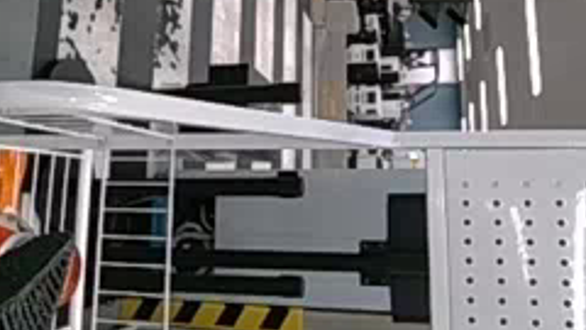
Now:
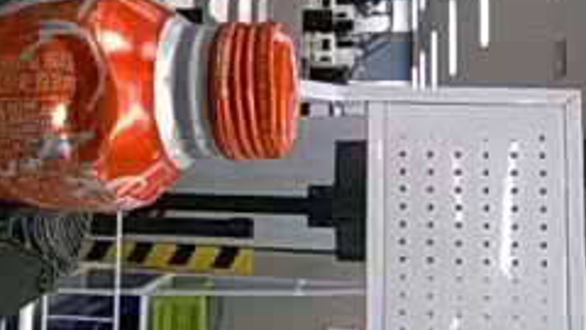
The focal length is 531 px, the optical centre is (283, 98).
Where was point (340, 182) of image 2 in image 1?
[393, 237]
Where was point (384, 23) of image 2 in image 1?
[430, 74]
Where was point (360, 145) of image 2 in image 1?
[414, 197]
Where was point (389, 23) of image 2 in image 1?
[435, 74]
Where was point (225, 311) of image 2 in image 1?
out of view
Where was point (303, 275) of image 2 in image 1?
out of view
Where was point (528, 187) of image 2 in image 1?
out of view
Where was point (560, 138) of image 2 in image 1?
out of view
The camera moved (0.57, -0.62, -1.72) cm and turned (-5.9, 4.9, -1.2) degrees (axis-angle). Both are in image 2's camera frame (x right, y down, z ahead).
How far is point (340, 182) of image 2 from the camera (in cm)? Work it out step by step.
In image 1: (393, 237)
Lens distortion: small
Corrected for the turn = (393, 237) rotated by (5.9, -4.9, 1.2) degrees = (342, 180)
Parallax in x = 342 - 340 = 2 px, too small to triangulate
Estimated depth ≈ 144.3 cm
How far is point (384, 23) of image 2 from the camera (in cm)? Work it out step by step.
In image 1: (430, 74)
Lens distortion: small
Corrected for the turn = (430, 74) rotated by (5.9, -4.9, 1.2) degrees = (384, 22)
Parallax in y = 22 - 23 = -1 px, too small to triangulate
Estimated depth ≈ 869.6 cm
